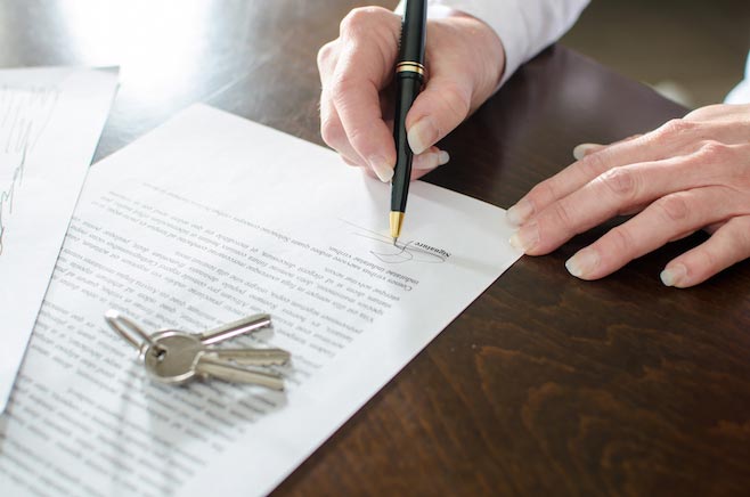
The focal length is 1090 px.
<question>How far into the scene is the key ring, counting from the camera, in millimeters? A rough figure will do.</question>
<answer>Along the camera's viewing axis, the key ring is 403 millimetres out.</answer>
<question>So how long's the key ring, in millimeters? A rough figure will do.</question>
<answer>The true length of the key ring, not its pixel size, is 24 millimetres.</answer>
